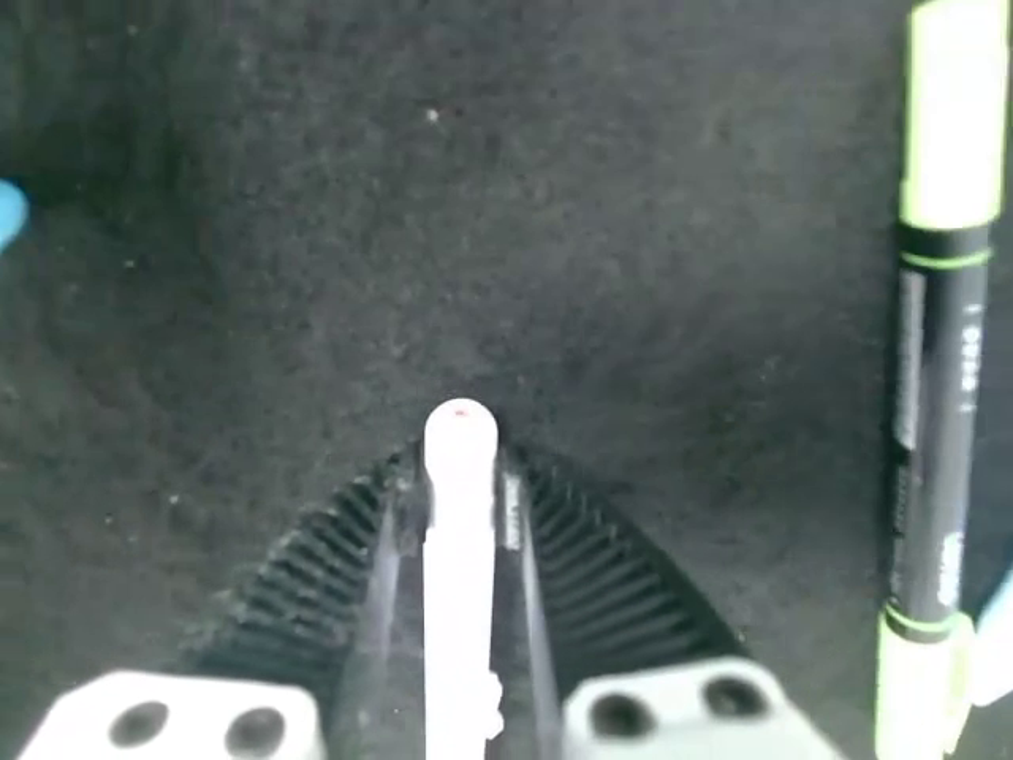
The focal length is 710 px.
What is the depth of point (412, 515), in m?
0.12
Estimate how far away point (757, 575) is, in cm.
12.9
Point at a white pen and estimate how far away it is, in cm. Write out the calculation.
Pixel: (459, 547)
Edges: (423, 580), (492, 579)
Apparent span = sqrt((492 - 423)**2 + (580 - 579)**2) = 69 px
Real span ~ 1.3 cm
Depth = focal length * real span / apparent span = 710 * 1.3 / 69 = 13.4 cm
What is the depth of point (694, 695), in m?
0.08
